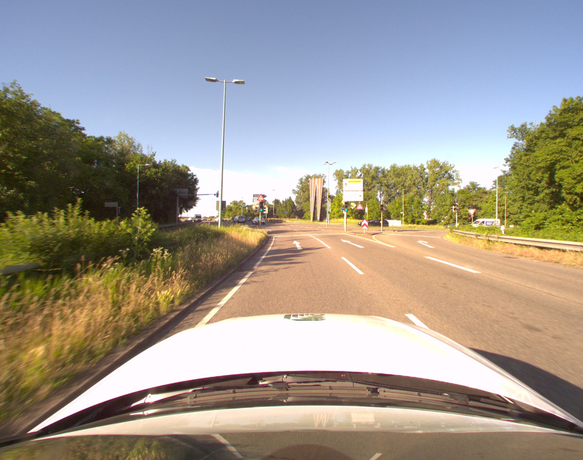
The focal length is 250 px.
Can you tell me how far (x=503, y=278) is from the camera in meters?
6.20

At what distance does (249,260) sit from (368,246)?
22.0 ft

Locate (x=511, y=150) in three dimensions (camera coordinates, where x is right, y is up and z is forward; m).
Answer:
(23.42, 8.36, 25.26)

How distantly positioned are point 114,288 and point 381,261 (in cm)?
758

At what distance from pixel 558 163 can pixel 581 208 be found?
356 centimetres

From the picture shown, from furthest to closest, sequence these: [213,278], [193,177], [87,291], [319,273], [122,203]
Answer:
[193,177] → [122,203] → [319,273] → [213,278] → [87,291]

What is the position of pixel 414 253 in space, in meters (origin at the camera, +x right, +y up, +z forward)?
(5.26, -1.00, 10.47)

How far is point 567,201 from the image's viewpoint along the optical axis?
62.0ft

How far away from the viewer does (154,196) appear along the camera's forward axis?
118 feet

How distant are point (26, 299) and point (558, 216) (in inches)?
1043

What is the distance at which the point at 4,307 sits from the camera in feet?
11.1

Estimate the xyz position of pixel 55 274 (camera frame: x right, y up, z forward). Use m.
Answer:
(-4.06, -0.76, 4.50)

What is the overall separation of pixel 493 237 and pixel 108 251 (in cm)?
1603

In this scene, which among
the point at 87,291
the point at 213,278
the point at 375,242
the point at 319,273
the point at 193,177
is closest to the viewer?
the point at 87,291

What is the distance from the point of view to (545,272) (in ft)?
23.1

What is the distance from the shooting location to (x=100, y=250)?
5.44 metres

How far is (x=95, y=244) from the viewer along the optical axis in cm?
530

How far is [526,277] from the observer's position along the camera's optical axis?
6.32m

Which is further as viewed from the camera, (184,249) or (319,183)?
(319,183)

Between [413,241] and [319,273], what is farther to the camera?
[413,241]

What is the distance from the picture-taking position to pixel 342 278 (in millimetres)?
6406

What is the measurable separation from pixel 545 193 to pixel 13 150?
38658 millimetres

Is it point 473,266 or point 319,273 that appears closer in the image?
point 319,273
